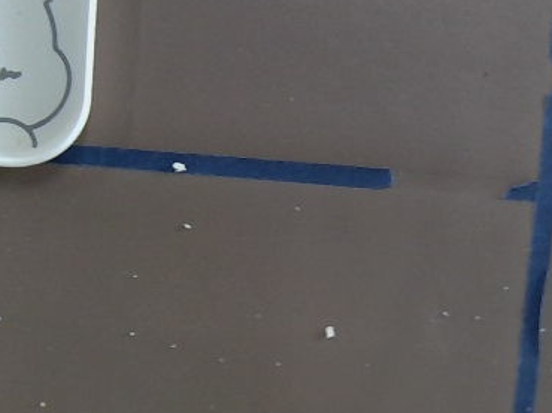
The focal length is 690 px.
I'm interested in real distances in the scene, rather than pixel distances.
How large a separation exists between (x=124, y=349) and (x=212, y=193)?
8.6 centimetres

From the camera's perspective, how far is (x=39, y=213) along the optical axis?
33.3 centimetres

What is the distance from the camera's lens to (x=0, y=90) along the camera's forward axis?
337 millimetres

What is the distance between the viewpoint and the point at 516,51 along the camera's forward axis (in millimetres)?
325

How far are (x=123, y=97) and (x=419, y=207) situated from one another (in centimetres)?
15.0

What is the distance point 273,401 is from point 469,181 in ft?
0.46

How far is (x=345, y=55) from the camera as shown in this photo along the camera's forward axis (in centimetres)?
33.0

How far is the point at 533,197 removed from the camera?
321 millimetres

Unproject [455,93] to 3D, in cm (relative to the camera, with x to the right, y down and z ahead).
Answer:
(8.4, -5.3, 32.6)

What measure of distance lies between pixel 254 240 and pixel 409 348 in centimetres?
8.9

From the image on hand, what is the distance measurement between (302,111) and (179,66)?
62 mm

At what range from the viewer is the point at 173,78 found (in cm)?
33.3

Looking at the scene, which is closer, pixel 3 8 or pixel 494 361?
pixel 494 361

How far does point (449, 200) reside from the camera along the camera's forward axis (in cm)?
32.3

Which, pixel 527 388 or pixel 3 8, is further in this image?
pixel 3 8

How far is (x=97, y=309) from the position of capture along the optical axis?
0.33 m

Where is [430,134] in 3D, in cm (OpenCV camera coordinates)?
(7.2, -3.3, 32.5)

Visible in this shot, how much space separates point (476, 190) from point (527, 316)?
6.4 cm

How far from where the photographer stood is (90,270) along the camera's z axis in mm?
330

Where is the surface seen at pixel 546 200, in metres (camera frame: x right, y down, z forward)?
(0.126, -0.003, 0.320)
